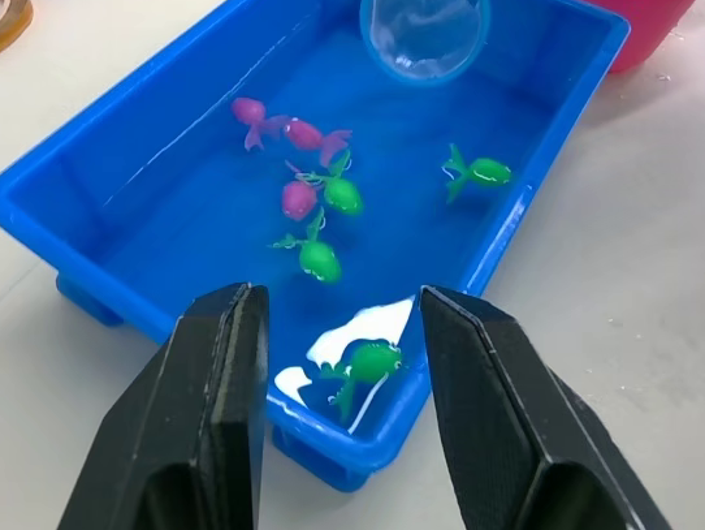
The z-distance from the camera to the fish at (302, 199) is 27.2 centimeters.
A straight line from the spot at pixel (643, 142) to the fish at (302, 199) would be 26.1 centimeters long.
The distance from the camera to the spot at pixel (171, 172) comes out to 28.6 centimeters.
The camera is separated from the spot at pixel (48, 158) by 21.5 centimeters.
